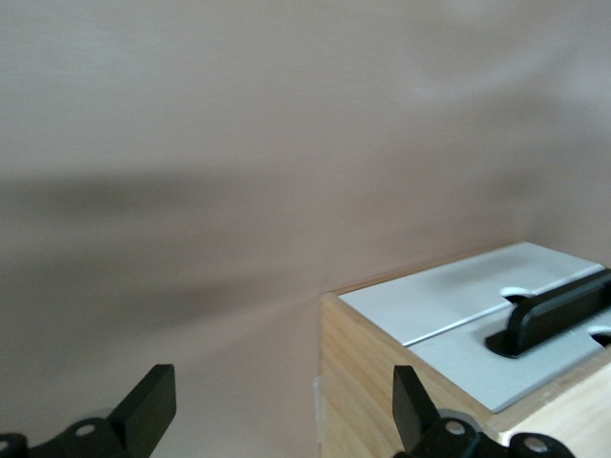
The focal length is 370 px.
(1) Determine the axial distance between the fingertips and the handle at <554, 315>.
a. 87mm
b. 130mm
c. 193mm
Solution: b
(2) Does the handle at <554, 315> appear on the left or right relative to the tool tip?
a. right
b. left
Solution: a
